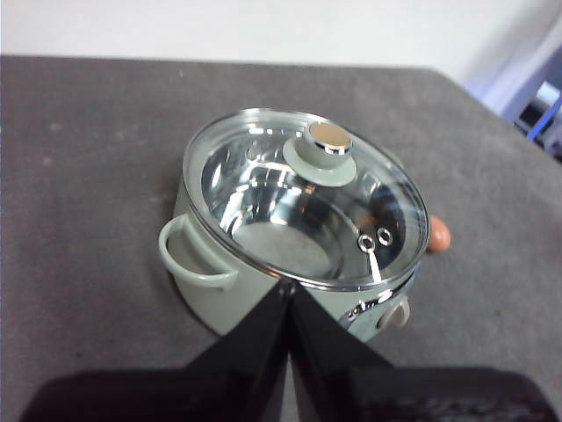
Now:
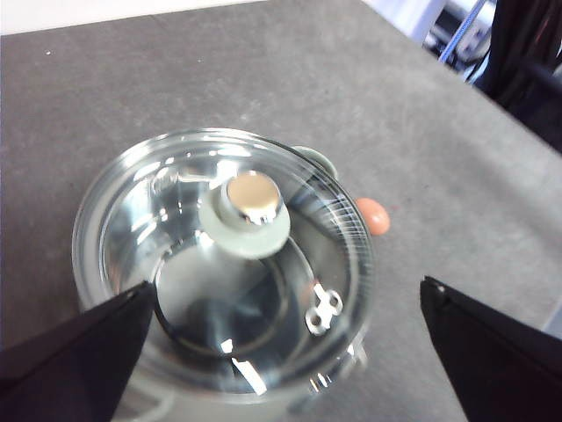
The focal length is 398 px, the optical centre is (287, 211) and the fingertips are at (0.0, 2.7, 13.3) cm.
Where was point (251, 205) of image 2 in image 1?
[327, 143]
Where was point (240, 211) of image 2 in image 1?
[318, 143]
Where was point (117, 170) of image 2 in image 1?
[229, 124]
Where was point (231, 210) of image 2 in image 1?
[311, 142]
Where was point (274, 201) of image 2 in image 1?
[345, 145]
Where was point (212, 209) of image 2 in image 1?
[295, 151]
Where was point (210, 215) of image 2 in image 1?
[293, 154]
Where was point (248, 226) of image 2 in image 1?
[322, 158]
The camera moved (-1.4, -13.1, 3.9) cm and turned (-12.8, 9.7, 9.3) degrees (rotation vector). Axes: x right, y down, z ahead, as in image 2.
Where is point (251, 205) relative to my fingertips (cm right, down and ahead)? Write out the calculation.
Match in image 1: (327, 143)
Lens distortion: small
Without the rotation = (327, 143) rotated by (12.8, -9.7, -9.3) degrees = (240, 46)
Parallax in y = 46 − 205 = -159 px
Pixels from centre = 46 − 211 = -165 px
Depth = (focal length × move down − pixels from centre × move ahead) / parallax = (398 × (-13.1) − (-165) × 3.9) / (-159) = (-5213.8 − (-643.5)) / (-159) = -4570.3 / (-159) = 28.7 cm
Right of the camera = (x − centre x) × depth / focal length = (251 − 287) × 28.7 / 398 = -2.6 cm
Down from the camera = (y − centre y) × depth / focal length = (205 − 211) × 28.7 / 398 = -0.4 cm
From the fingertips = (right, down, depth) − fingertips = (-2.6, -0.4, 28.7) − (0.0, 2.7, 13.3) = (-2.6, -3.1, 15.4) cm
Between the fingers? no
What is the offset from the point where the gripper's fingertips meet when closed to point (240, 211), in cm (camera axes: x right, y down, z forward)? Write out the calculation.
Match in image 1: (318, 143)
Lens distortion: small
Without the rotation = (318, 143) rotated by (12.8, -9.7, -9.3) degrees = (230, 47)
Parallax in y = 47 − 211 = -164 px
Pixels from centre = 47 − 211 = -164 px
Depth = (focal length × move down − pixels from centre × move ahead) / parallax = (398 × (-13.1) − (-164) × 3.9) / (-164) = (-5213.8 − (-639.6)) / (-164) = -4574.2 / (-164) = 27.9 cm
Right of the camera = (x − centre x) × depth / focal length = (240 − 287) × 27.9 / 398 = -3.3 cm
Down from the camera = (y − centre y) × depth / focal length = (211 − 211) × 27.9 / 398 = 0.0 cm
From the fingertips = (right, down, depth) − fingertips = (-3.3, 0.0, 27.9) − (0.0, 2.7, 13.3) = (-3.3, -2.7, 14.6) cm
Between the fingers? no
